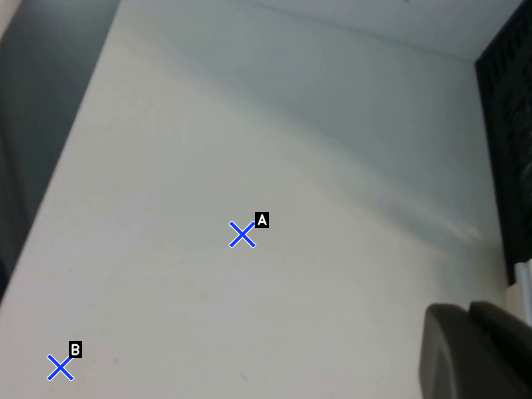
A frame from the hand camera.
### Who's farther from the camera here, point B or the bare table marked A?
bare table marked A

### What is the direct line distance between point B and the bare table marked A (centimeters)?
15.7

